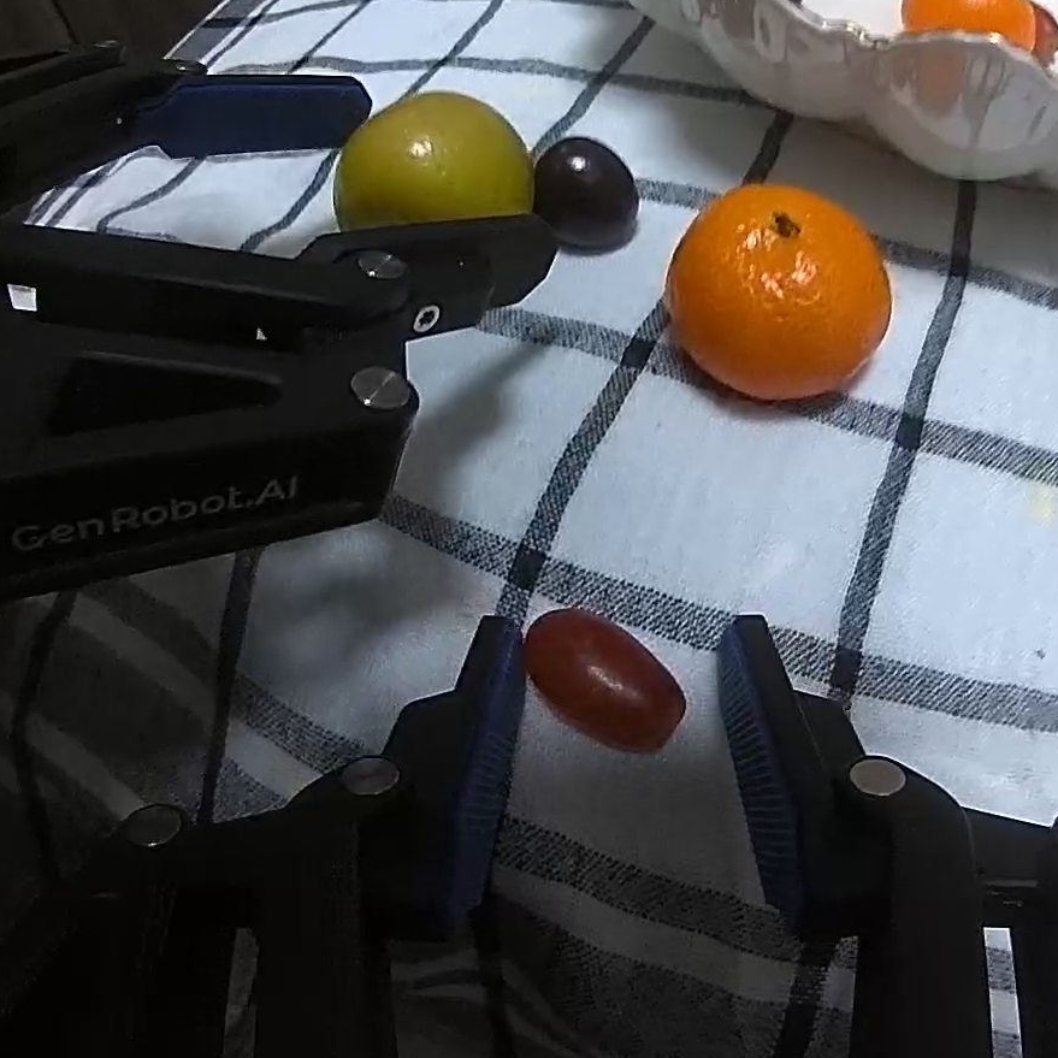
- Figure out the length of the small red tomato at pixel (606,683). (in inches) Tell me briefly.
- The maximum extent of the small red tomato at pixel (606,683) is roughly 1.2 inches.
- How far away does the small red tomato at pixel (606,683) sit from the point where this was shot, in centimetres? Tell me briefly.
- From the lens, the small red tomato at pixel (606,683) is about 11.7 centimetres away.
